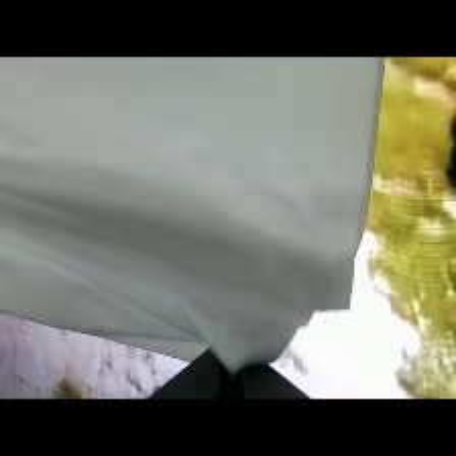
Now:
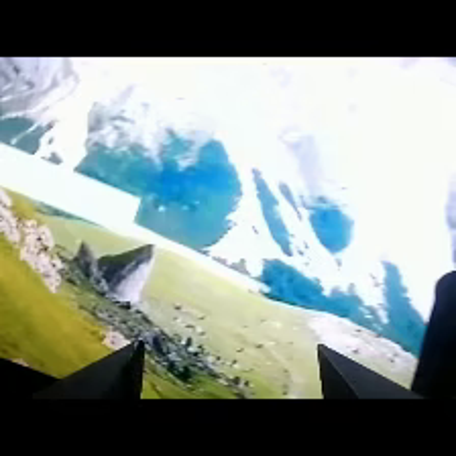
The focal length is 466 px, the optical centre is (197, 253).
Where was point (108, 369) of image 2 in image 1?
on the gripper
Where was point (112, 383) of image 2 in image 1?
on the gripper
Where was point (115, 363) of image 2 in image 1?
on the gripper
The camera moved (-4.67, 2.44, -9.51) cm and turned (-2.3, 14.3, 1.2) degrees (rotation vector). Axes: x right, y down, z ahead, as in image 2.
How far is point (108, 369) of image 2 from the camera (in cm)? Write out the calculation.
Same point in image 1: it moves with the camera, so can't triangulate
Depth ≈ 15.9 cm
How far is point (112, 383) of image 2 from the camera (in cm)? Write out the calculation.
Same point in image 1: it moves with the camera, so can't triangulate
Depth ≈ 15.8 cm
